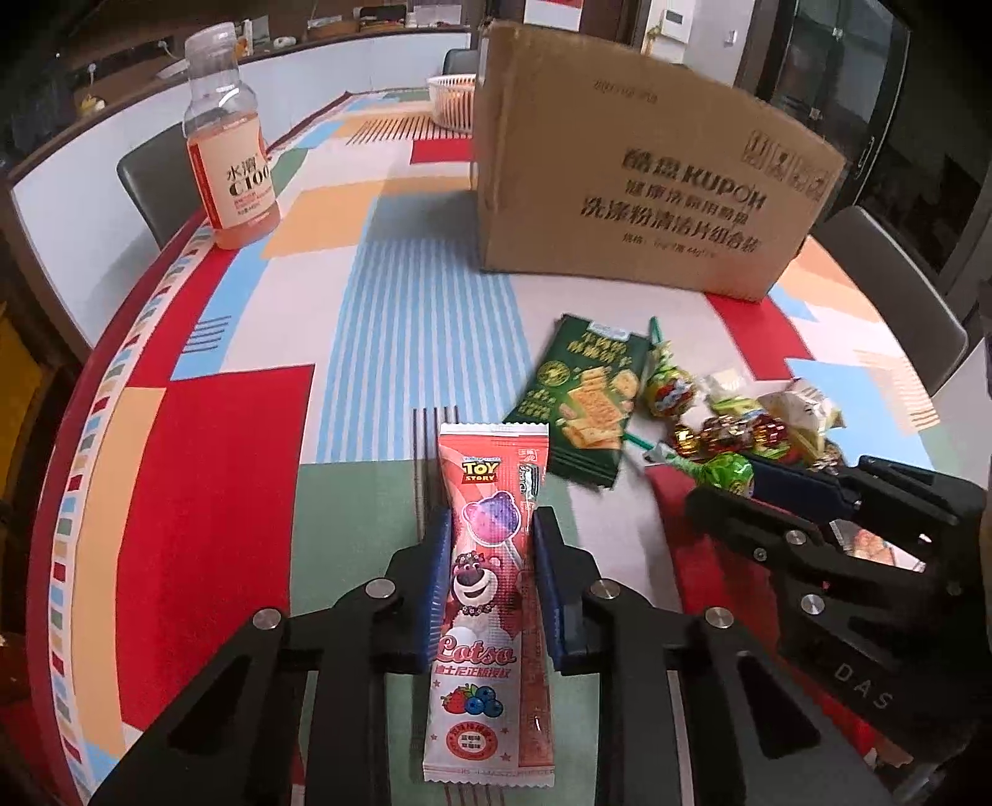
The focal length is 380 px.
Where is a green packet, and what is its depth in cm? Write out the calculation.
Pixel: (583, 387)
Opposite edges: (528, 385), (629, 414)
Size in the image = √((629 - 528)² + (414 - 385)²) = 105 px
True size ≈ 4.6 cm
Depth = focal length × true size / size in the image = 380 × 4.6 / 105 = 16.6 cm
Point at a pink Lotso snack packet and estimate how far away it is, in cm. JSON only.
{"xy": [490, 704], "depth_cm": 8.9}
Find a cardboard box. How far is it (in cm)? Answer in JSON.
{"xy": [621, 163], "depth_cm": 15.6}
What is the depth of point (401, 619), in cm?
7.4
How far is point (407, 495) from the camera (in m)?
0.144
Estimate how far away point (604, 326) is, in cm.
18.6
